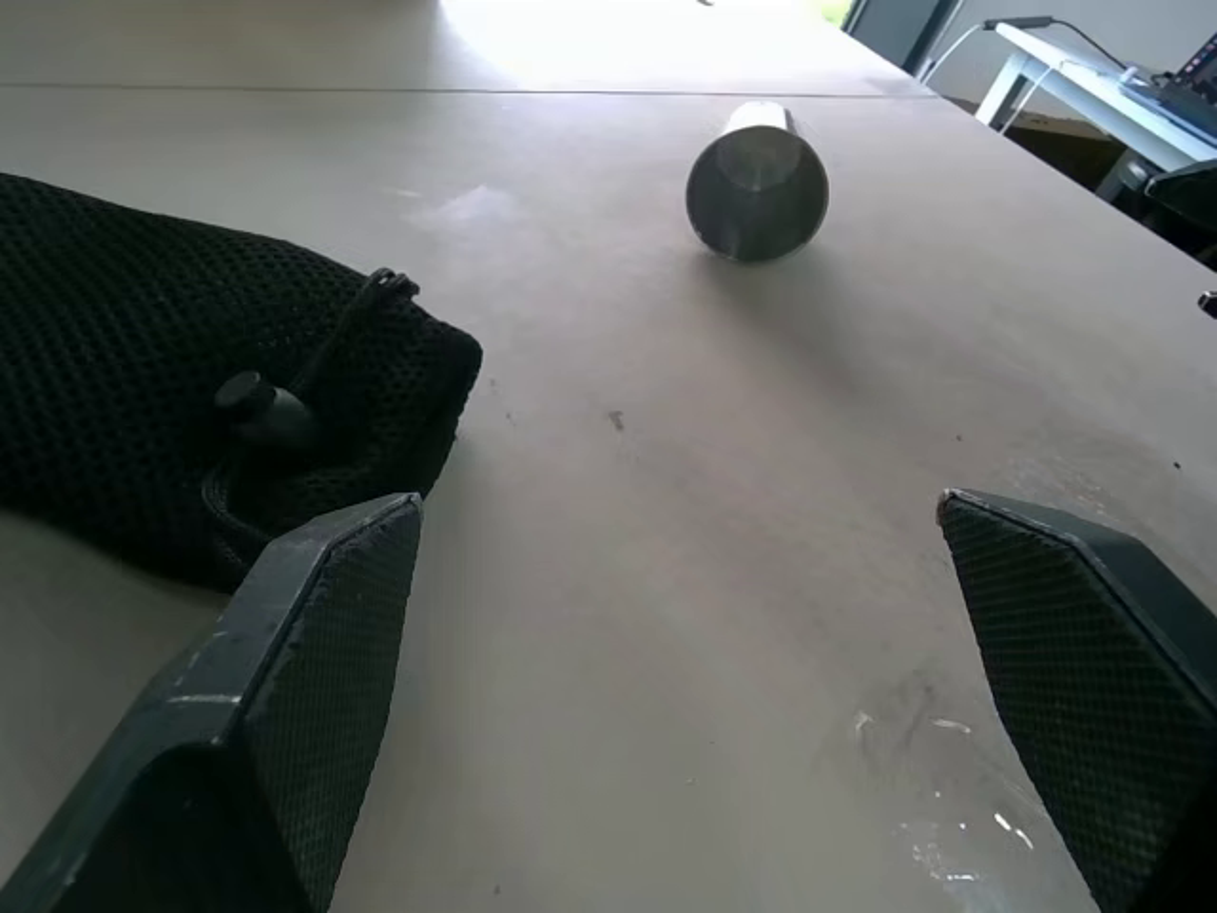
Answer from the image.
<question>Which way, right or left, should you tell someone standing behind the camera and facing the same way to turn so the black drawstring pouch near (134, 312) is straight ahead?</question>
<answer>left</answer>
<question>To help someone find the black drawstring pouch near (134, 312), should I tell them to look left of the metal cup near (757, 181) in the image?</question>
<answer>yes</answer>
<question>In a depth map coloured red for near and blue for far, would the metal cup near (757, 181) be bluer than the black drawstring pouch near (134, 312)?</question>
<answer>yes</answer>
